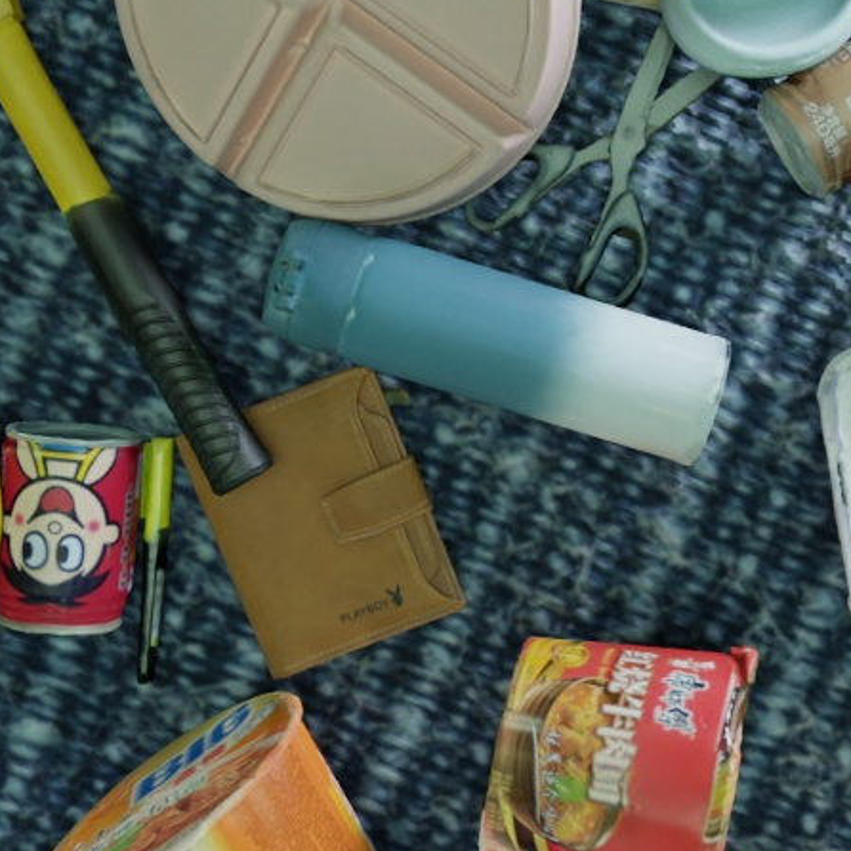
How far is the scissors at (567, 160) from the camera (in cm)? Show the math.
Edges: (664, 26), (487, 231)
Physical size parallel to the image plane ≈ 13.1 cm
Apparent size = √((664 - 487)² + (231 - 26)²) = 271 px
Focal length ≈ 1750 px
Depth = focal length · physical size / apparent size = 1750 · 13.1 / 271 = 84.6 cm
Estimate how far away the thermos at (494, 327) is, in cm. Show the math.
Edges: (269, 270), (717, 404)
Physical size parallel to the image plane ≈ 22.1 cm
Apparent size = √((717 - 269)² + (404 - 270)²) = 468 px
Depth = focal length · physical size / apparent size = 1750 · 22.1 / 468 = 82.6 cm
